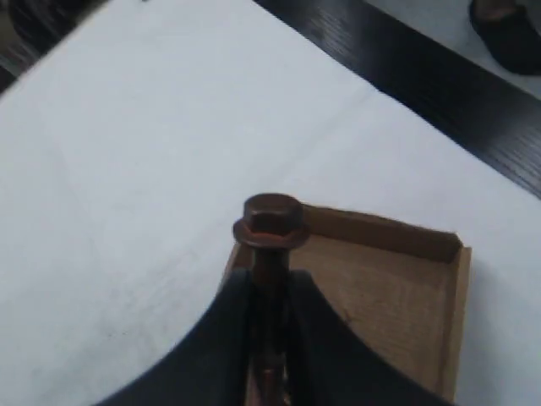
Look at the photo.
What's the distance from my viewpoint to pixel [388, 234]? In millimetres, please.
about 288 millimetres
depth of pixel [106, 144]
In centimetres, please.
about 42.4 centimetres
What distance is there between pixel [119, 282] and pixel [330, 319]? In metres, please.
about 0.309 metres
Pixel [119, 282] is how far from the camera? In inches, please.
about 14.0 inches
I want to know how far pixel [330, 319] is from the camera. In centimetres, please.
about 8.9 centimetres
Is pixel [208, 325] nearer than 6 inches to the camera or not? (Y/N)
Y
